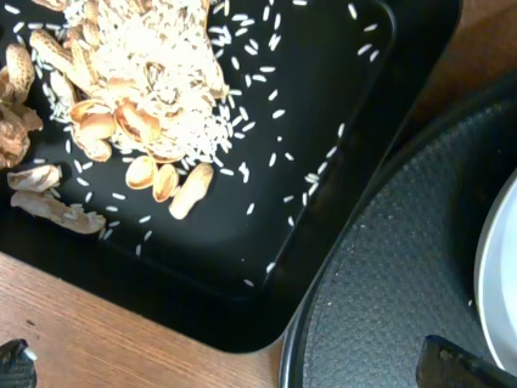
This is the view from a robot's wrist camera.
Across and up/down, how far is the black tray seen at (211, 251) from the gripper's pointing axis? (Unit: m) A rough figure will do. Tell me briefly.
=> You'd move 0.01 m left and 0.04 m down.
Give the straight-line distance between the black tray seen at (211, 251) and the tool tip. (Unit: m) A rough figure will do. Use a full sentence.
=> The separation between the fingertips and the black tray seen at (211, 251) measures 0.12 m.
